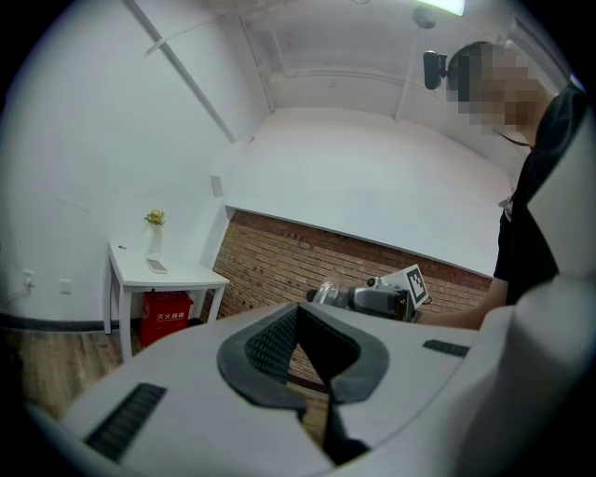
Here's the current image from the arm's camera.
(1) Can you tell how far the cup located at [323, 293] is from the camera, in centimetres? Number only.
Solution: 16.2
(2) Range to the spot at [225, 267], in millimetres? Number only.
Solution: 1336
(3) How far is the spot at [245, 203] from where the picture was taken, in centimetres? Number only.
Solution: 128.3
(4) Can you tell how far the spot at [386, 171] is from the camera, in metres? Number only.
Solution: 1.085
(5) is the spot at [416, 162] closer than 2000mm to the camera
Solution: Yes
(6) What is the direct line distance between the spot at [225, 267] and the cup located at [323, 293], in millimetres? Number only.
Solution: 1423
